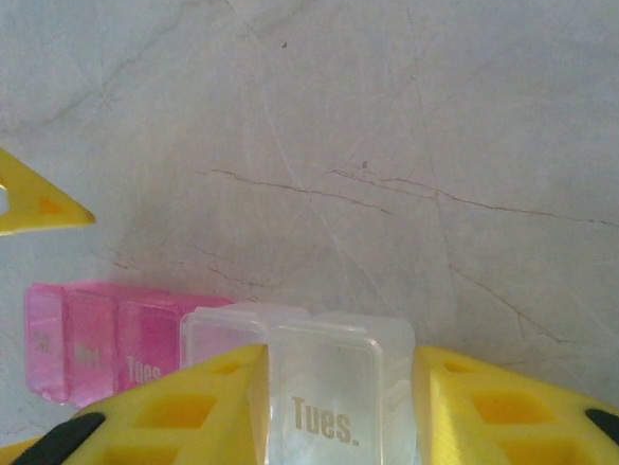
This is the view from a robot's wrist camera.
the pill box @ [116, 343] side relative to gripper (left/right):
Left.
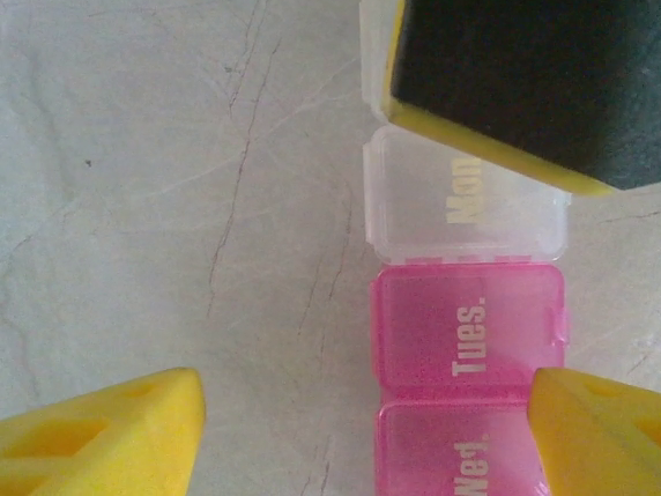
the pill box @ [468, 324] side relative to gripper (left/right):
Right.
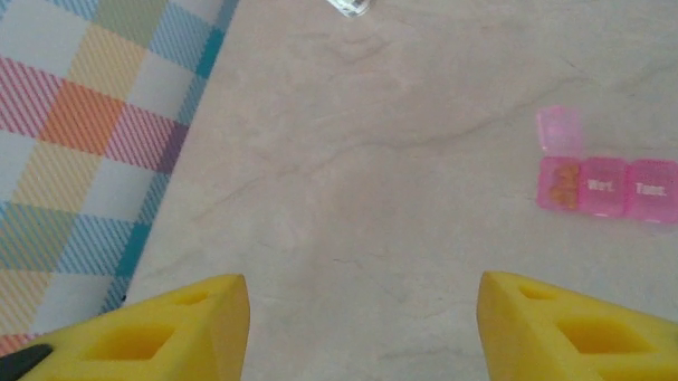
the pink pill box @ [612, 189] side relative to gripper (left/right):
Right.
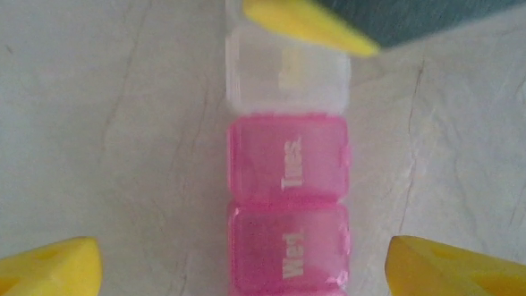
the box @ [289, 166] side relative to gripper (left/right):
Right.
